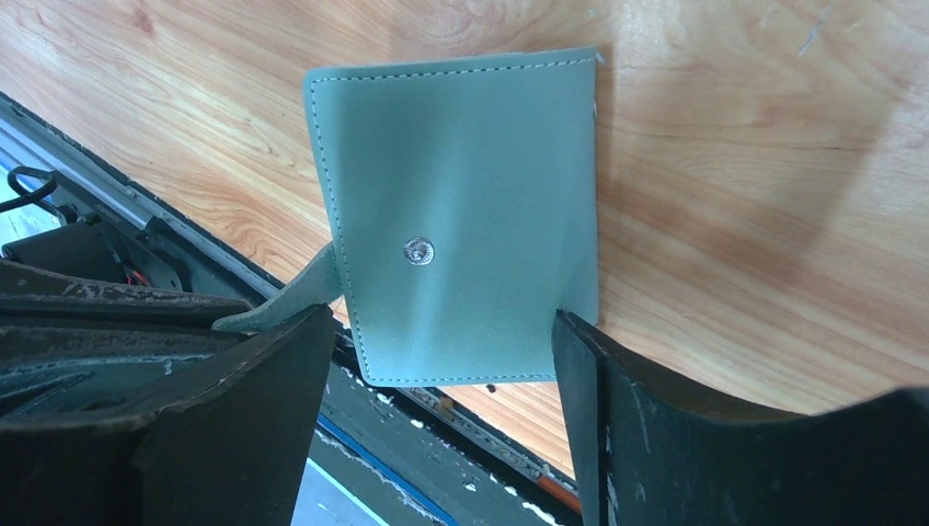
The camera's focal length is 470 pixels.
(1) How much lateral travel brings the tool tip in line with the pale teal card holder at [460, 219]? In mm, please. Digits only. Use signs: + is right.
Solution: +6
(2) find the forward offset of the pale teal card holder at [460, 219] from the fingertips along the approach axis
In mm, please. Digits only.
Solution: 14
